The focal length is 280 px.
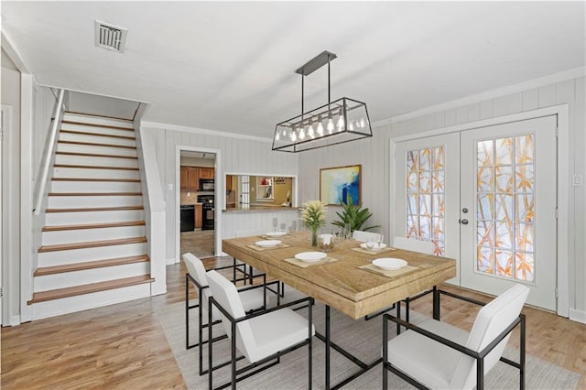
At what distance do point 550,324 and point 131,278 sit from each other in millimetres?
4456

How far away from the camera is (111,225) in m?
3.75

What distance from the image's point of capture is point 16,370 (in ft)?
6.71

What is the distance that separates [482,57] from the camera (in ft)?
8.16

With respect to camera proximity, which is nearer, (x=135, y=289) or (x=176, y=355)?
(x=176, y=355)

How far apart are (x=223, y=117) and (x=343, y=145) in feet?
7.46

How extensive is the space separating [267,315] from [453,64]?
2707 mm

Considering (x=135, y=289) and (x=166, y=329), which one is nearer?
(x=166, y=329)

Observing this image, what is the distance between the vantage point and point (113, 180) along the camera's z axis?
4.30 meters

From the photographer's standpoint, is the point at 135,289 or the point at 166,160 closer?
the point at 135,289

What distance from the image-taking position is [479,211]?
3514mm

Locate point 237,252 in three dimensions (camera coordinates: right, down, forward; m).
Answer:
(-0.52, 0.54, 2.68)

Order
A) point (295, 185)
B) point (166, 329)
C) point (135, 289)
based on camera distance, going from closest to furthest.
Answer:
point (166, 329)
point (135, 289)
point (295, 185)

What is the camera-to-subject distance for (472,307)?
122 inches

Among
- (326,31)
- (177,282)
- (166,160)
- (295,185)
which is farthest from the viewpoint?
(295,185)

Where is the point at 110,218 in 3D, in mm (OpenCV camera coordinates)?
(-2555, 327, 3984)

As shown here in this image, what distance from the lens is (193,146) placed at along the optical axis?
5219mm

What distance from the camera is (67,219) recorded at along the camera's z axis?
371 cm

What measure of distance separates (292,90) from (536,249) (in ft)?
10.4

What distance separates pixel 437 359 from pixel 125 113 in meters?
6.26

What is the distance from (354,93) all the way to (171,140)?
332cm

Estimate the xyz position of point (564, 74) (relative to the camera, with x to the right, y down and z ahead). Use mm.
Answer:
(2647, -1174, 2777)

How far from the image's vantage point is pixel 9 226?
2672mm
